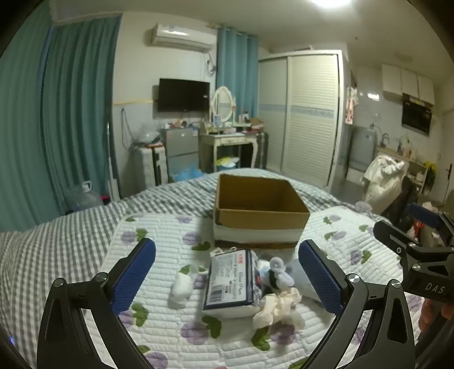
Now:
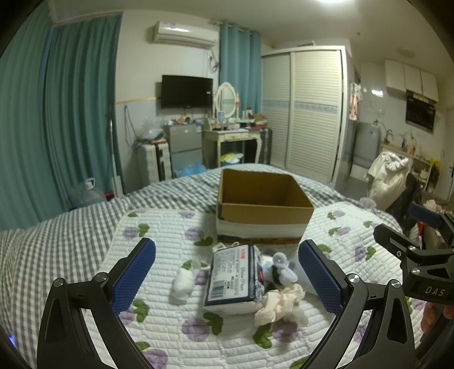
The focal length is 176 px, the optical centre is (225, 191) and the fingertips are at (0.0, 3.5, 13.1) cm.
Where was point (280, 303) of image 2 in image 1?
[277, 306]
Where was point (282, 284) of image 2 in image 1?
[279, 288]
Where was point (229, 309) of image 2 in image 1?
[228, 313]
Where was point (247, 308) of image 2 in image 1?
[245, 311]
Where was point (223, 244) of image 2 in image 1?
[221, 249]
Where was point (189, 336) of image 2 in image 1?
[188, 340]
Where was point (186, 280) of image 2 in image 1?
[184, 285]
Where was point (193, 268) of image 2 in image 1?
[191, 272]
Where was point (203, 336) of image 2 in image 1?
[202, 340]
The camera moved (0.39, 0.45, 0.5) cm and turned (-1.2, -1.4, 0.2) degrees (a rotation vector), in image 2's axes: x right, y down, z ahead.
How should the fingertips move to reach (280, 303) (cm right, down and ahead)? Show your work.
Same point in image 1: (277, 306)
Lens distortion: too large to triangulate
Estimated depth ≈ 21.1 cm
Right of the camera ≈ 8.1 cm
Down from the camera ≈ 16.5 cm
Offset = (right, down, depth) - fingertips = (8.1, 16.5, 21.1) - (0.0, 3.5, 13.1) = (8.1, 13.0, 8.0) cm
Would closing now pinch that exact spot? no
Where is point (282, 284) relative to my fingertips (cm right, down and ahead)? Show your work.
Same point in image 1: (279, 288)
Lens distortion: too large to triangulate
Estimated depth ≈ 25.4 cm
Right of the camera ≈ 9.7 cm
Down from the camera ≈ 15.8 cm
Offset = (right, down, depth) - fingertips = (9.7, 15.8, 25.4) - (0.0, 3.5, 13.1) = (9.7, 12.3, 12.3) cm
Would closing now pinch that exact spot? no
